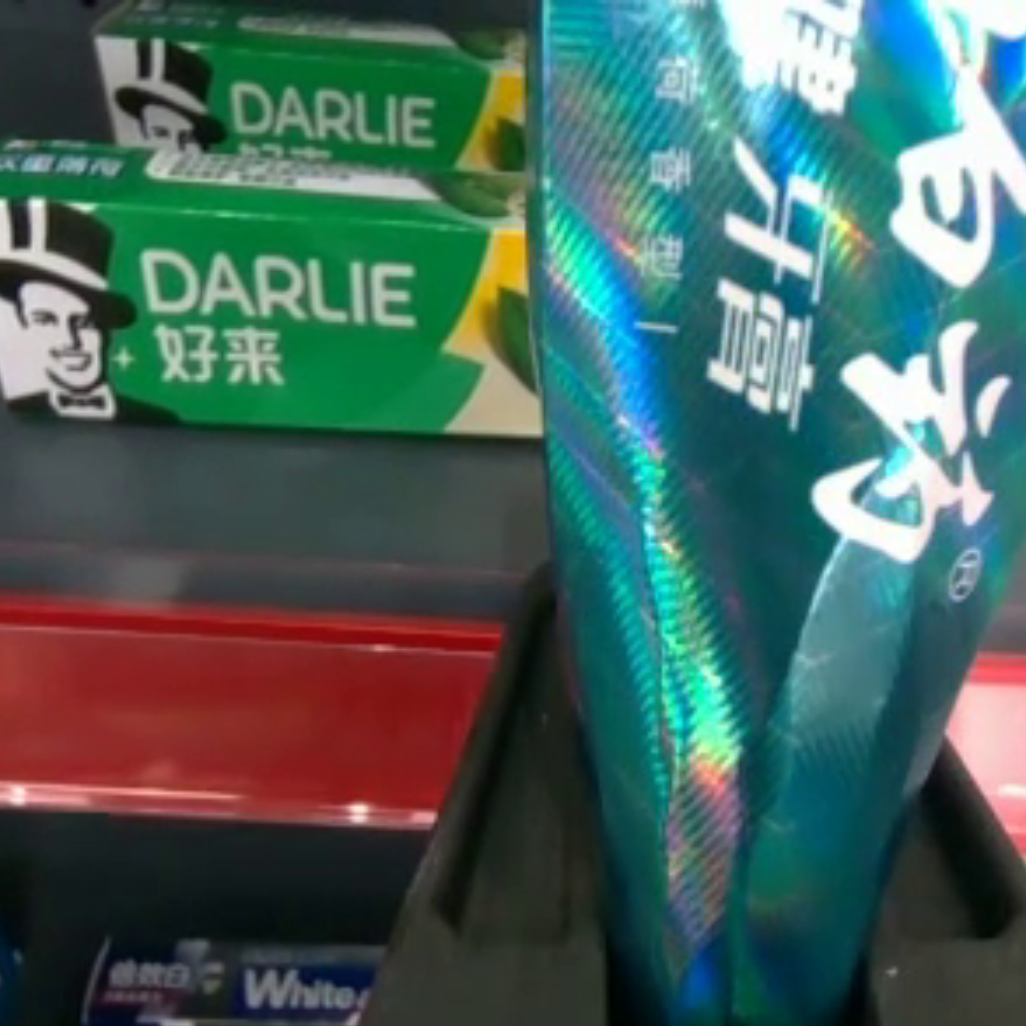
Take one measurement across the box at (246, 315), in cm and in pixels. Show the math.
True span ≈ 5.5 cm
Edges: (239, 426), (256, 160)
Span in the image = √((256 - 239)² + (426 - 160)²) = 267 px
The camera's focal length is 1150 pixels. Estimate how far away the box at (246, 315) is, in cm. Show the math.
Depth = focal length · true span / span in the image = 1150 · 5.5 / 267 = 23.7 cm
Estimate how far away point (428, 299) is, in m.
0.235
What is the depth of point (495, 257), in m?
0.230
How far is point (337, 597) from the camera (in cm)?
21.9
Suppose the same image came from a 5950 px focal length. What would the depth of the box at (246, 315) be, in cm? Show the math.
Depth = focal length · true span / span in the image = 5950 · 5.5 / 267 = 122.6 cm
